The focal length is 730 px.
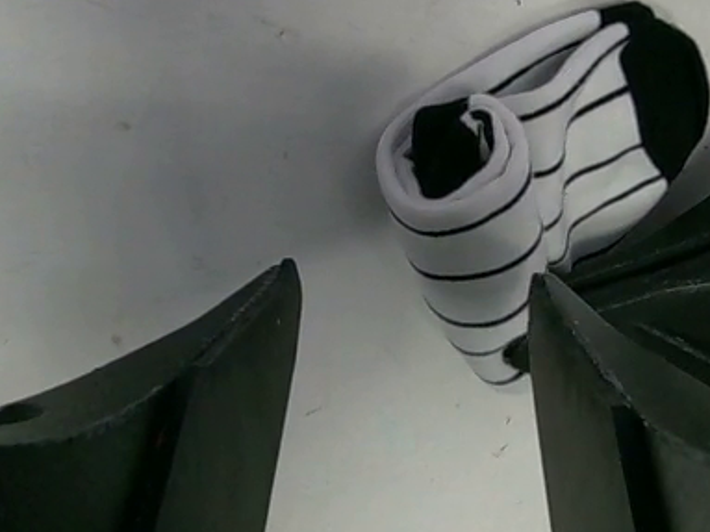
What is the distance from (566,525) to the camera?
0.103 m

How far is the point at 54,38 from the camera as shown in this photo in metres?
0.131

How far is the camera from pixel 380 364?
212 mm

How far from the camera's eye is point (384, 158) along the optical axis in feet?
0.543

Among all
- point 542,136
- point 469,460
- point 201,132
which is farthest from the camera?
point 469,460

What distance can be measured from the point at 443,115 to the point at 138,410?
10.6 centimetres

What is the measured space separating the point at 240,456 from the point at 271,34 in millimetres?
82

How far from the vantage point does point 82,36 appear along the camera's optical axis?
132 mm

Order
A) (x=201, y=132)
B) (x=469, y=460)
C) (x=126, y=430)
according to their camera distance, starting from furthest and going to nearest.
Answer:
1. (x=469, y=460)
2. (x=201, y=132)
3. (x=126, y=430)

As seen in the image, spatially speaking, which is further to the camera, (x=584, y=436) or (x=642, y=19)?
(x=642, y=19)

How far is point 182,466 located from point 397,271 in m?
0.113

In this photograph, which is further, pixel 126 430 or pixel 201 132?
pixel 201 132

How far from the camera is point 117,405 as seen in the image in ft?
0.272

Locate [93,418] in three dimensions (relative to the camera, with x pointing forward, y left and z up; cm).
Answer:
(7.8, 2.6, -1.5)

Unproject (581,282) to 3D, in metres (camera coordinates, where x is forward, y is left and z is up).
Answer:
(0.192, -0.061, -0.005)

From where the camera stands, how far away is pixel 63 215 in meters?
0.149

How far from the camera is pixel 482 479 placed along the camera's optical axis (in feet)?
0.884

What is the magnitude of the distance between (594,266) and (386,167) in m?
0.070

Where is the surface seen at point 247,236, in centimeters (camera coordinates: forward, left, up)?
(17.0, 2.4, 0.7)

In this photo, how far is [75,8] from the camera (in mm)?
129

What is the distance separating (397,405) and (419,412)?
11 millimetres

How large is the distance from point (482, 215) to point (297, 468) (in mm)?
101
